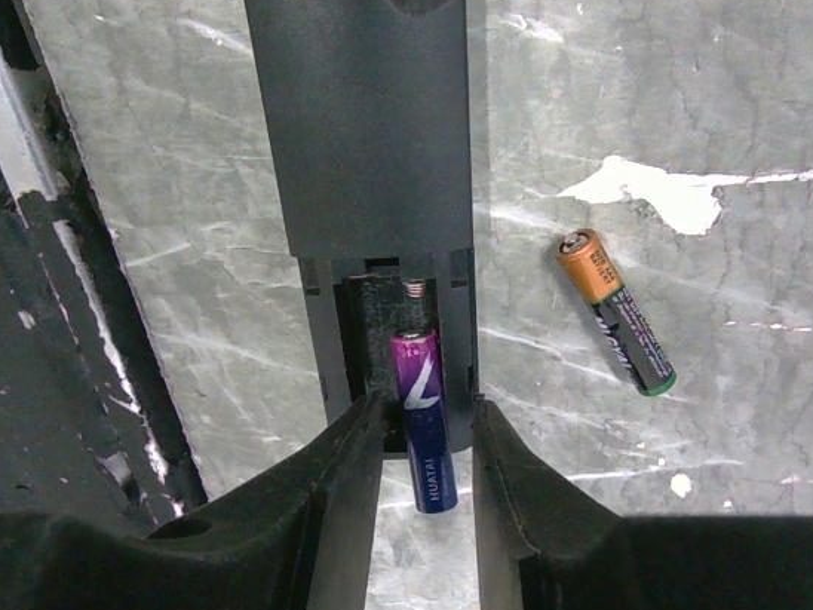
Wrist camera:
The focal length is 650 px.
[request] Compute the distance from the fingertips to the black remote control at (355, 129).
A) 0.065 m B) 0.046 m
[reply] A
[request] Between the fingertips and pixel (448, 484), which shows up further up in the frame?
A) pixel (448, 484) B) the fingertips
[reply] B
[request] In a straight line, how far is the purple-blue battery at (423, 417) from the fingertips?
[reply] 0.004 m
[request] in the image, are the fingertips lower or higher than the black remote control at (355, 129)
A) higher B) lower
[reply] B
